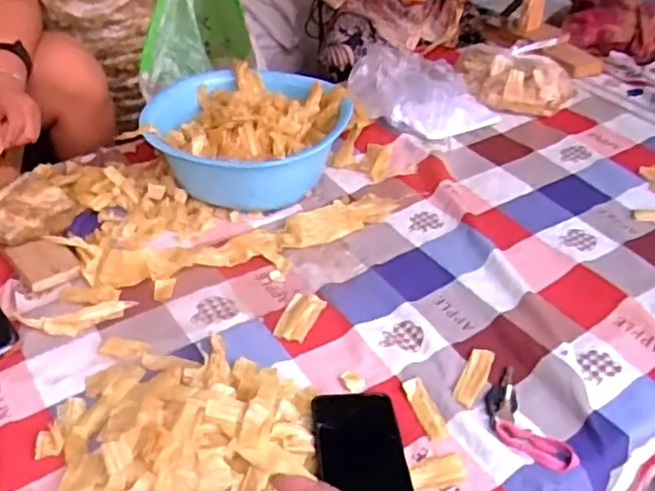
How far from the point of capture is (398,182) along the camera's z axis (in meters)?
0.925

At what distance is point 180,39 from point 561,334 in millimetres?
797

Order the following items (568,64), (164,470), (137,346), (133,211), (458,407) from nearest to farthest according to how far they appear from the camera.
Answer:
1. (164,470)
2. (458,407)
3. (137,346)
4. (133,211)
5. (568,64)

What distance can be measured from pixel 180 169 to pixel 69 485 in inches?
15.89

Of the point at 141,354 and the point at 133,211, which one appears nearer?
the point at 141,354

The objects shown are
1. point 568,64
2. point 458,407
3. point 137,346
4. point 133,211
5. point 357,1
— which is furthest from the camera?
point 357,1

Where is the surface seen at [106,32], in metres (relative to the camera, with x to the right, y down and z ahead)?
(-0.437, -0.421, 1.335)

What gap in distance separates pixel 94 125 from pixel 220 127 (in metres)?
0.376

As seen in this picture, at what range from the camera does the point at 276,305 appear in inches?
29.51

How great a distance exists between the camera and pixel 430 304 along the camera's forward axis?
2.440ft

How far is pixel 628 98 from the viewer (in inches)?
42.75

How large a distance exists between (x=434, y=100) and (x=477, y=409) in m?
0.554

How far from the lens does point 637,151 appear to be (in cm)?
96.9

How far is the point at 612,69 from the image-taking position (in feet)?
3.749

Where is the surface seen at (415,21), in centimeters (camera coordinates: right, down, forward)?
(19.1, -48.3, 145.6)

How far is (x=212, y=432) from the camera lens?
594mm

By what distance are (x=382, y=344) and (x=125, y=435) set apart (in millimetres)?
268

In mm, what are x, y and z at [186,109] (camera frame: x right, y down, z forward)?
(-195, -188, 933)

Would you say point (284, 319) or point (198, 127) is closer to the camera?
point (284, 319)

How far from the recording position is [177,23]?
3.730 ft

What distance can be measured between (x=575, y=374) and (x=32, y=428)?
51.7cm

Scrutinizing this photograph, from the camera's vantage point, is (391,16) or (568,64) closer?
(568,64)

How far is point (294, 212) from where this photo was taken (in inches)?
34.45
